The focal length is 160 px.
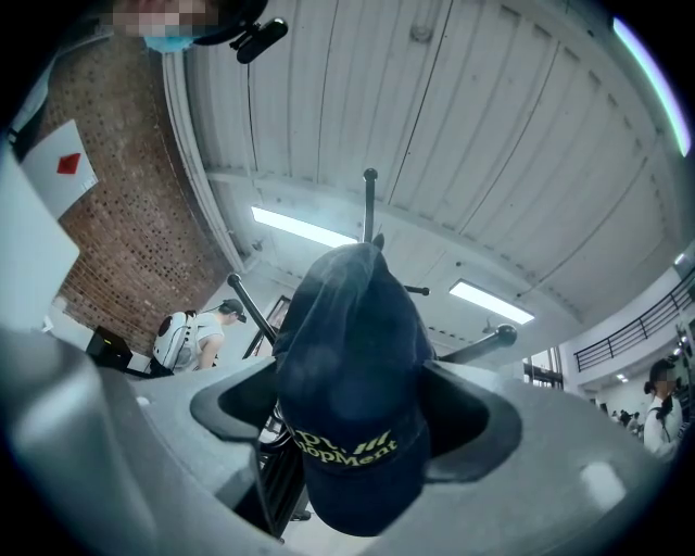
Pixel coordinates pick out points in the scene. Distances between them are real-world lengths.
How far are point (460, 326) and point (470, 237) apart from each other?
1818 mm

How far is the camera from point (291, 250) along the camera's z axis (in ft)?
8.04

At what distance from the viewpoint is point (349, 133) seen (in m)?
1.04

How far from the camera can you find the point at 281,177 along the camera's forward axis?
57.69 inches

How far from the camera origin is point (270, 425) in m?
1.88

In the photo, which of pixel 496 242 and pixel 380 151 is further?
pixel 496 242

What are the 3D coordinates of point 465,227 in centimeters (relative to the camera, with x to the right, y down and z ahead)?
(106.8, -48.7, 128.0)

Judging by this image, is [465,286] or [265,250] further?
[265,250]

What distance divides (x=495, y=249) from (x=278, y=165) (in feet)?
7.75

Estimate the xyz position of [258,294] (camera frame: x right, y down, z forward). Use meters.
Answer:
(-1.731, 0.278, 2.910)

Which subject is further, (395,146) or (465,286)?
(465,286)

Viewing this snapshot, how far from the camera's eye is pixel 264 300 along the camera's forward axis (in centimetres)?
289.0

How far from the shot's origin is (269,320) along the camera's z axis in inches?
112.90

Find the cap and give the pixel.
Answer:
(348, 368)

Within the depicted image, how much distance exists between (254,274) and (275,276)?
1.738 feet

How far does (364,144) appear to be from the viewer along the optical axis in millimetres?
1082

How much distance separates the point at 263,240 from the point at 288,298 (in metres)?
1.17

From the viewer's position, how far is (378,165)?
3.861ft
